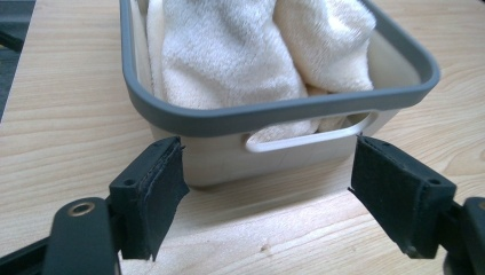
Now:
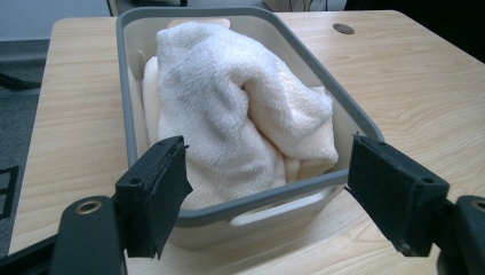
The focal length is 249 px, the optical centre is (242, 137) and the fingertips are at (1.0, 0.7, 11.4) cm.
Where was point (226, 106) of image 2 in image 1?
out of view
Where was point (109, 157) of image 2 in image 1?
[106, 88]
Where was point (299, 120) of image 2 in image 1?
[337, 28]
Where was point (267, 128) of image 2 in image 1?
[294, 42]
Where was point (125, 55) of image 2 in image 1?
out of view
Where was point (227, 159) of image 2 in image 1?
[245, 69]
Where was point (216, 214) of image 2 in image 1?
[231, 120]
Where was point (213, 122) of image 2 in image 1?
[231, 17]
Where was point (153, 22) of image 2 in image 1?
out of view
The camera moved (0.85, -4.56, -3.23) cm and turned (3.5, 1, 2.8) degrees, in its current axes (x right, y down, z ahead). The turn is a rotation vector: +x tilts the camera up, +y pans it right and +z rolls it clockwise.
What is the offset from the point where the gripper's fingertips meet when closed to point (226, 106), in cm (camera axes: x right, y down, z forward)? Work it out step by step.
In image 1: out of view, so can't triangulate
Depth ≈ 16.2 cm
Right of the camera = (x - centre x) * depth / focal length = (226 - 242) * 16.2 / 249 = -1.0 cm
Down from the camera = (y - centre y) * depth / focal length = (106 - 137) * 16.2 / 249 = -2.0 cm
Offset = (right, down, depth) - fingertips = (-1.0, -2.0, 16.2) - (1.0, 0.7, 11.4) = (-2.0, -2.7, 4.8) cm
Is that point where the fingertips would close? no
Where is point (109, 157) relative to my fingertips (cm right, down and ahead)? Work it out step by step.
In image 1: (106, 88)
Lens distortion: small
With the camera's turn undone = (106, 88) rotated by (-3.5, -1, -2.8) degrees = (100, 110)
Parallax in y = 110 - 157 = -47 px
Pixels from centre = 110 - 137 = -27 px
Depth = (focal length * move down - pixels from centre * move ahead) / parallax = (249 * (-4.56) - (-27) * (-3.23)) / (-47) = (-1135.44 - 87.21) / (-47) = -1222.65 / (-47) = 26.0 cm
Right of the camera = (x - centre x) * depth / focal length = (109 - 242) * 26.0 / 249 = -13.9 cm
Down from the camera = (y - centre y) * depth / focal length = (157 - 137) * 26.0 / 249 = 2.1 cm
Offset = (right, down, depth) - fingertips = (-13.9, 2.1, 26.0) - (1.0, 0.7, 11.4) = (-14.9, 1.4, 14.6) cm
Is that point where the fingertips would close? no
